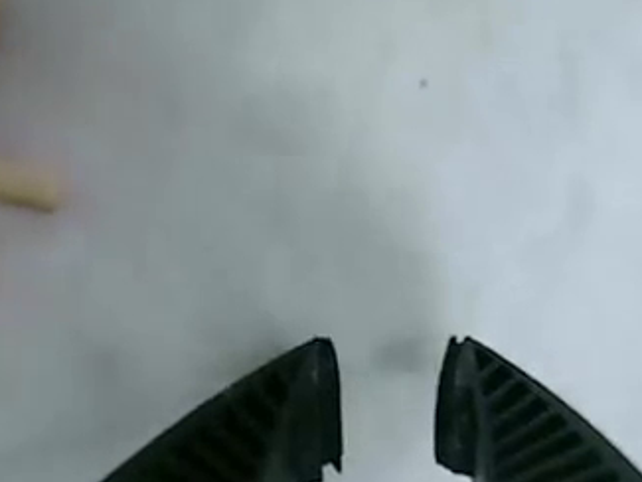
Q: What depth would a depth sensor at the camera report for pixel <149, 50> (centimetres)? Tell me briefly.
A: About 14.0 centimeters from the camera.
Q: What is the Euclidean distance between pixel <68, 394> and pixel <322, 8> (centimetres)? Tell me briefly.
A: Roughly 7.4 centimeters in a straight line.
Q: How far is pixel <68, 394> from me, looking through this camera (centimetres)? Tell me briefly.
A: Close to 14.6 centimeters.
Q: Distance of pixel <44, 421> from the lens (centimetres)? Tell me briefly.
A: Maybe 14.6 centimeters.
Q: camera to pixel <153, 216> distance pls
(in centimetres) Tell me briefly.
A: It's 14.4 centimeters away.
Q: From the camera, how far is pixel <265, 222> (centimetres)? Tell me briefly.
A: Depth: 14.7 centimeters.
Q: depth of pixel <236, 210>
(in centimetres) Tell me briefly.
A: It's roughly 14.6 centimeters from the lens.
